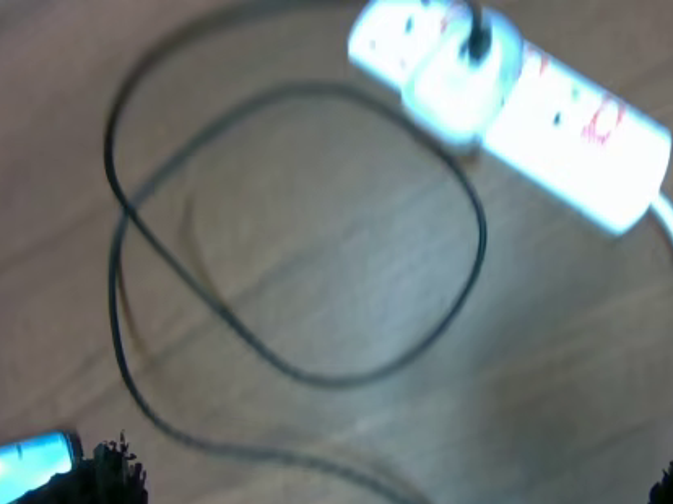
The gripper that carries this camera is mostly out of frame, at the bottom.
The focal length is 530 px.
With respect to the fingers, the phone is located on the left.
